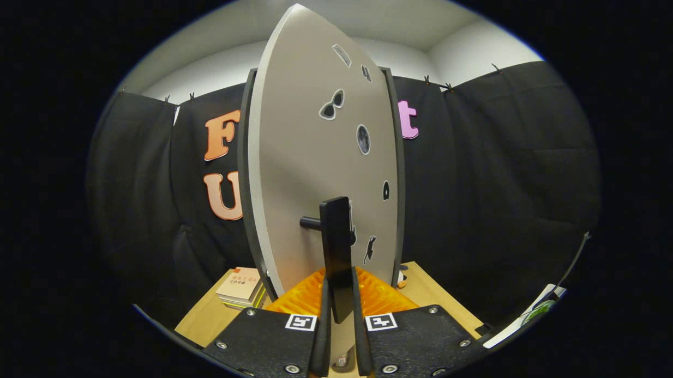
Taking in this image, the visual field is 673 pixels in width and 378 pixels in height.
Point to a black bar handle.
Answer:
(336,247)

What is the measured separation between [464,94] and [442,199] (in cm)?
89.9

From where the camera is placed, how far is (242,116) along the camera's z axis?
310 mm

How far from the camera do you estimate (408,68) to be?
99.8 centimetres

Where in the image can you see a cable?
(575, 258)

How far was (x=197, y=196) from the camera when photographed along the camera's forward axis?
31.99 inches

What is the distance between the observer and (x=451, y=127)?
3.171ft

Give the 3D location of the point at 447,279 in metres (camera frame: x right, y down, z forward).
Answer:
(0.817, 0.762, 0.965)

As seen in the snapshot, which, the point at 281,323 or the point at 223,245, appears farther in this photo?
the point at 223,245

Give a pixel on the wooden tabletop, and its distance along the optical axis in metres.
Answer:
(431, 296), 0.425 metres

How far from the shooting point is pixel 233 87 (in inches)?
32.44

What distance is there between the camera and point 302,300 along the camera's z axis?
0.284 ft

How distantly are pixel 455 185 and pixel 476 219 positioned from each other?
297mm

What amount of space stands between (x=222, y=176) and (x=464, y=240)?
155.6cm

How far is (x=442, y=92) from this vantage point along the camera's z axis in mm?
982

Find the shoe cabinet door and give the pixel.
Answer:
(308, 154)

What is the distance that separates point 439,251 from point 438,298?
656 mm

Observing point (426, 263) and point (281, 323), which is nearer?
point (281, 323)

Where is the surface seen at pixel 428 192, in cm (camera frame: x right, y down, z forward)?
(53.5, 2.0, 94.7)

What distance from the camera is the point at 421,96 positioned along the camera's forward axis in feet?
3.097
